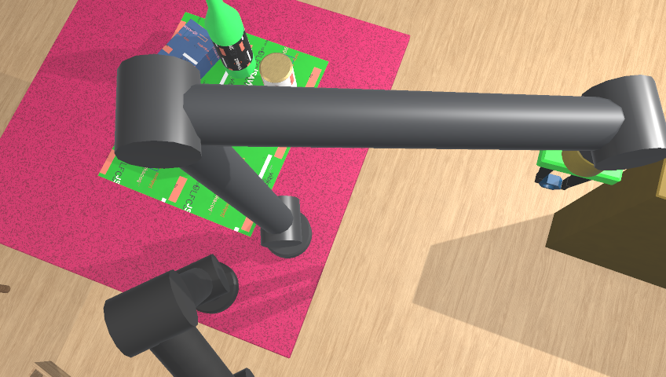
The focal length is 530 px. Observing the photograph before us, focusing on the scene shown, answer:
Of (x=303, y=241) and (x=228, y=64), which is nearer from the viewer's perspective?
(x=303, y=241)

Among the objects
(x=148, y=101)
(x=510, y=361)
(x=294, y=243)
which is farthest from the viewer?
(x=510, y=361)

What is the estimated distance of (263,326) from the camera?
1.131 m

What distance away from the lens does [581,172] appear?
2.383ft

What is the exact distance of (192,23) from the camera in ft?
4.141

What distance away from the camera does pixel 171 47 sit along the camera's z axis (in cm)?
124.7

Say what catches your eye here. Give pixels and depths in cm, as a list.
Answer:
- nut (551, 182): 88.9 cm
- can (277, 71): 116.7 cm

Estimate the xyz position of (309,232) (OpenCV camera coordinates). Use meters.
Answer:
(-0.052, 0.095, 1.145)

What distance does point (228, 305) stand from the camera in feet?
3.701

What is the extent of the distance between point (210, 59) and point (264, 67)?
6.95 inches

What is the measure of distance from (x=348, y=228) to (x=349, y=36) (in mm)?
839

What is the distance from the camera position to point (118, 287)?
1.164m

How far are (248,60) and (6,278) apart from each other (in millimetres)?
1389

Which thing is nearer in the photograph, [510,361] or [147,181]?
[147,181]

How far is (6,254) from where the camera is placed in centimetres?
198.5

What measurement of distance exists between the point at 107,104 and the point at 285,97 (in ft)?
2.998

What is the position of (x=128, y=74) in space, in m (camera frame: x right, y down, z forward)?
(-0.192, -0.107, 0.501)

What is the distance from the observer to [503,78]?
210.4cm
